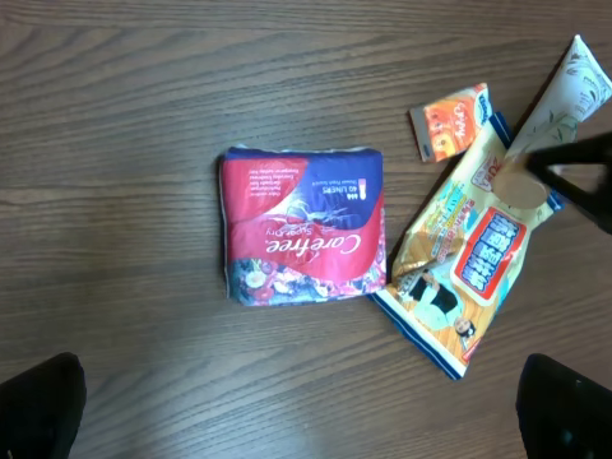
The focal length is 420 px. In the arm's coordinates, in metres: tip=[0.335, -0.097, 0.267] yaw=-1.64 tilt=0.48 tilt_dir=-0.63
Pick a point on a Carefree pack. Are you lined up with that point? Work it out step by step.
Carefree pack: pixel (302, 228)
Going straight down, the gripper lands at: (206, 251)
Gap right in the image: about 0.069 m
Gap up in the image: about 0.023 m
Image right, in the arm's axes = (cos(yaw), sin(yaw)) = (cos(-1.64), sin(-1.64)) = (-0.069, -0.998)
Image up, in the arm's axes = (-sin(yaw), cos(yaw)) = (0.998, -0.069)
Move = gap right * image right + gap up * image up = 0.069 * (-0.069, -0.998) + 0.023 * (0.998, -0.069) = (0.018, -0.070) m
New position = tip + move = (0.335, -0.097) + (0.018, -0.070) = (0.353, -0.167) m
Distance to move = sqrt(0.018^2 + (-0.070)^2) = 0.072 m
Lined up (within 0.02 m)? 0.072 >= 0.02, so no
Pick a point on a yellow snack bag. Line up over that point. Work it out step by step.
Yellow snack bag: pixel (471, 255)
Going straight down, the gripper lands at: (206, 251)
Gap right in the image: about 0.242 m
Gap up in the image: about -0.004 m
Image right, in the arm's axes = (cos(yaw), sin(yaw)) = (cos(-1.64), sin(-1.64)) = (-0.069, -0.998)
Image up, in the arm's axes = (-sin(yaw), cos(yaw)) = (0.998, -0.069)
Move = gap right * image right + gap up * image up = 0.242 * (-0.069, -0.998) + (-0.004) * (0.998, -0.069) = (-0.021, -0.241) m
New position = tip + move = (0.335, -0.097) + (-0.021, -0.241) = (0.314, -0.338) m
Distance to move = sqrt((-0.021)^2 + (-0.241)^2) = 0.242 m
Lined up to begin with (within 0.02 m)? 0.242 >= 0.02, so no
